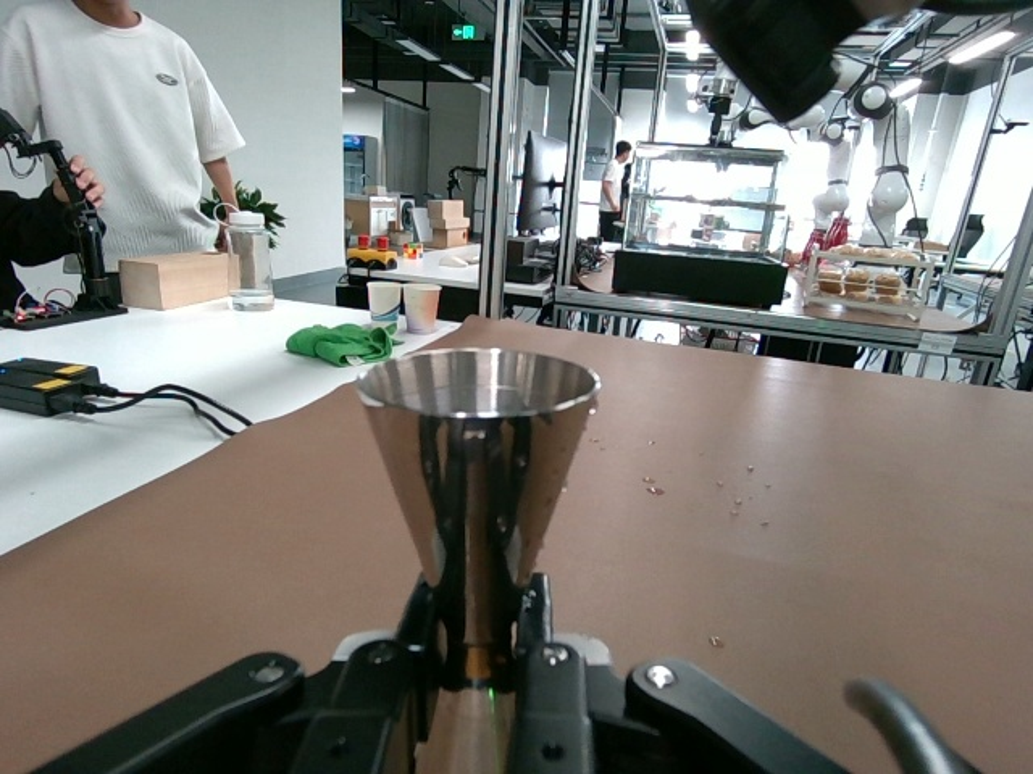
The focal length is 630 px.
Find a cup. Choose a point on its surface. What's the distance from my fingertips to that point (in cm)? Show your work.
Where the fingertips would meet: at (482, 630), depth ~ 16.4 cm
Cup: at (422, 297), depth ~ 118.1 cm
Ahead = object depth - fingertip depth = 118.1 - 16.4 = 101.7 cm
Right of the fingertips ~ -17.7 cm
Down from the fingertips ~ -24.4 cm
Distance = sqrt(ahead**2 + right**2 + down**2) = sqrt(101.7**2 + (-17.7)**2 + (-24.4)**2) = 106.1 cm
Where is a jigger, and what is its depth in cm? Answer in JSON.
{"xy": [478, 428], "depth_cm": 10.8}
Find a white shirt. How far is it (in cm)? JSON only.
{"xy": [126, 97], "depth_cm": 143.7}
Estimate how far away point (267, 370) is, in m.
0.91
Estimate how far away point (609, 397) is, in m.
0.88
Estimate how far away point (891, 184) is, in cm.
203.6
